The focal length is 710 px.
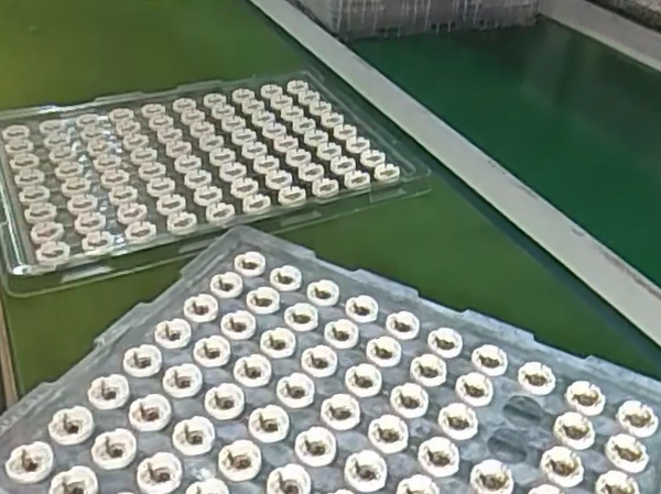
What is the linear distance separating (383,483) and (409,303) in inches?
5.49

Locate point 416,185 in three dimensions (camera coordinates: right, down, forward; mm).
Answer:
(77, -55, 623)

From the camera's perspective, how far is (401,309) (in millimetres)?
489

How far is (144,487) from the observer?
38.3 cm

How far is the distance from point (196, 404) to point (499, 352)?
19.2cm

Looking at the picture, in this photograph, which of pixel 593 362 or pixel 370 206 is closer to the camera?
pixel 593 362

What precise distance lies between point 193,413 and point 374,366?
0.112 metres

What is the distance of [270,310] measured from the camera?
488 millimetres

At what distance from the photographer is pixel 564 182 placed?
126.0 centimetres

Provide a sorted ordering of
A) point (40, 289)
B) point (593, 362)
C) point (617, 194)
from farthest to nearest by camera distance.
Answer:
point (617, 194) → point (40, 289) → point (593, 362)

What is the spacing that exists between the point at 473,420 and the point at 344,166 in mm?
294

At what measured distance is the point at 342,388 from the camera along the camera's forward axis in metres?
0.438

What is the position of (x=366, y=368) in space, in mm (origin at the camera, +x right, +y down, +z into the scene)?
(23, 76, 449)

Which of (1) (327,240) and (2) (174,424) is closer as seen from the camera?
(2) (174,424)

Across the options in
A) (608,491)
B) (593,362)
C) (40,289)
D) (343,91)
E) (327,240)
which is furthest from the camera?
(343,91)

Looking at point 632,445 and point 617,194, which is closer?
point 632,445

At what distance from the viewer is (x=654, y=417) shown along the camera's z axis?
0.420 meters

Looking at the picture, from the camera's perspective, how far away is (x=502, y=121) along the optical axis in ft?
3.697

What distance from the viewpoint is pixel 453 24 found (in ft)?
3.288

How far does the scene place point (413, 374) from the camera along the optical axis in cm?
44.5

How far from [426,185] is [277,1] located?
20.75 inches

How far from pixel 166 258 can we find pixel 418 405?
0.735 ft

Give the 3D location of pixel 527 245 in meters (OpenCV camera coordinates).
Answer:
(0.162, -0.001, 0.576)
